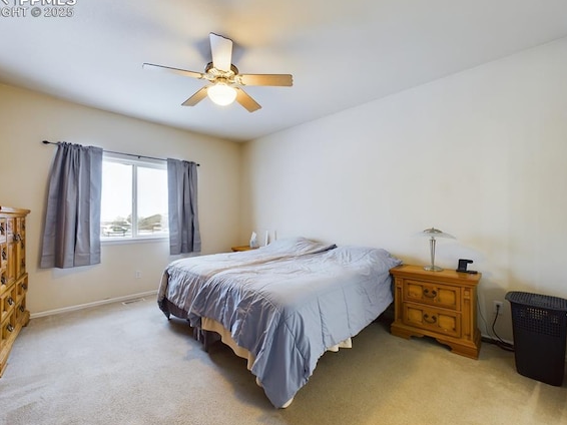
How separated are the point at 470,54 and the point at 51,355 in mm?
4483

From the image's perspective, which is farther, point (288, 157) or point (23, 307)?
point (288, 157)

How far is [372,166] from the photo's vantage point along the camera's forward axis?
344 cm

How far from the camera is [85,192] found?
3351 millimetres

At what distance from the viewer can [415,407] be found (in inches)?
66.1

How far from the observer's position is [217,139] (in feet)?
16.0

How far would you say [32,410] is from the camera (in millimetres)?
1542

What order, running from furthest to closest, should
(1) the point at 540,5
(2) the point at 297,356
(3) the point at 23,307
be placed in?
(3) the point at 23,307 → (1) the point at 540,5 → (2) the point at 297,356

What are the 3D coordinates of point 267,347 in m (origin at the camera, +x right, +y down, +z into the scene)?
(-0.10, 0.83, 1.64)

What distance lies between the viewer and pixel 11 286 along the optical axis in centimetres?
232

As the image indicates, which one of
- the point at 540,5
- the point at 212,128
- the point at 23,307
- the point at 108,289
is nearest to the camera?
the point at 540,5

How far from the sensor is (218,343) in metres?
2.46

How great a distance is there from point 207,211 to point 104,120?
1987mm

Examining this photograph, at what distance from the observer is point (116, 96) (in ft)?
10.4

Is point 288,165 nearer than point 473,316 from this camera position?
No

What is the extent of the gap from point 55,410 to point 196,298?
1.09 metres

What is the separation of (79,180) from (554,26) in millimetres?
4832

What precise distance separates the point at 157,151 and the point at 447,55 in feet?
12.3

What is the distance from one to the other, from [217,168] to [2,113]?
2.77 metres

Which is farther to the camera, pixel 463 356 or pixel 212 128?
pixel 212 128

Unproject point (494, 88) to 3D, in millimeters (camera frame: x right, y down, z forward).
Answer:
(1942, -1138, 2649)

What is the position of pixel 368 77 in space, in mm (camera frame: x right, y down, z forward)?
(867, -1389, 2907)

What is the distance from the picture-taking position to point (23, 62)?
8.06 feet
